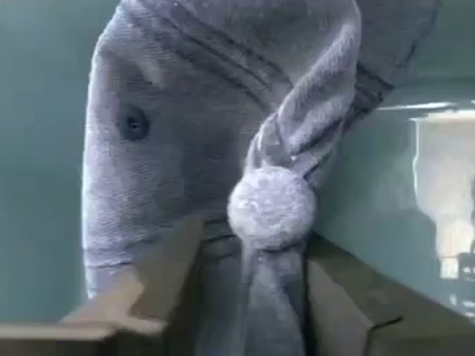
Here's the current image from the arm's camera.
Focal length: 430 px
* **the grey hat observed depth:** 9.9 centimeters
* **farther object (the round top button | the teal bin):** The teal bin
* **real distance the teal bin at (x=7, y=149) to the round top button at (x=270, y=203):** 15.9 centimeters
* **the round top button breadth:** 1.6 centimeters
